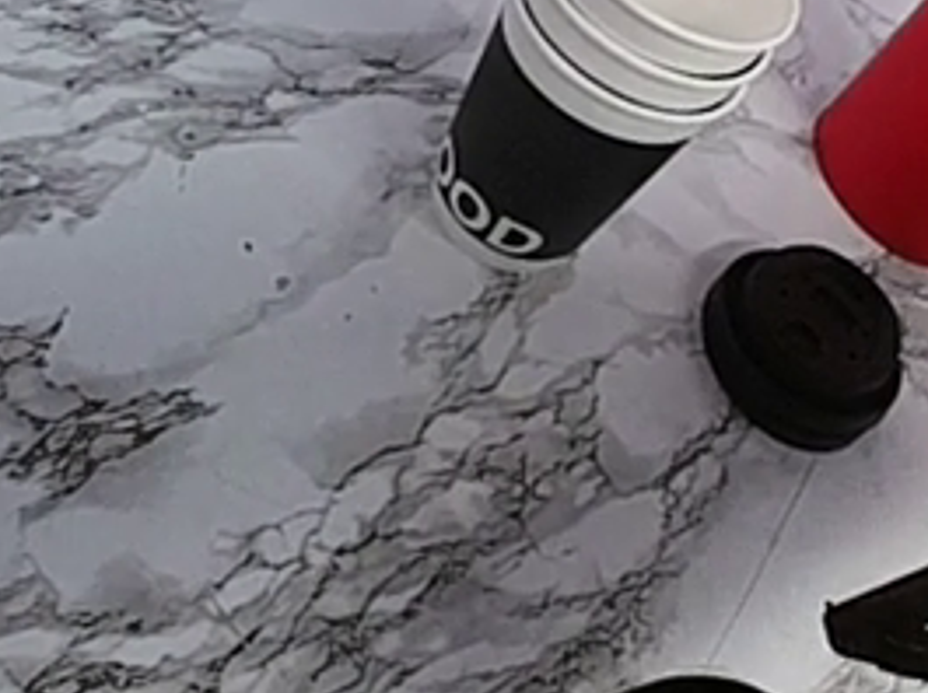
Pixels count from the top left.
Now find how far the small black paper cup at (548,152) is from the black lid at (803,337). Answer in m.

It comes to 0.142 meters.

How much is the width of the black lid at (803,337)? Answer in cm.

About 8.5 centimeters, judging by the image.

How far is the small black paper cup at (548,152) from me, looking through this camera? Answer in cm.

Depth: 38.6 centimeters.

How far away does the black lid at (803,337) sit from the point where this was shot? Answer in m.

Estimated at 0.453 meters.

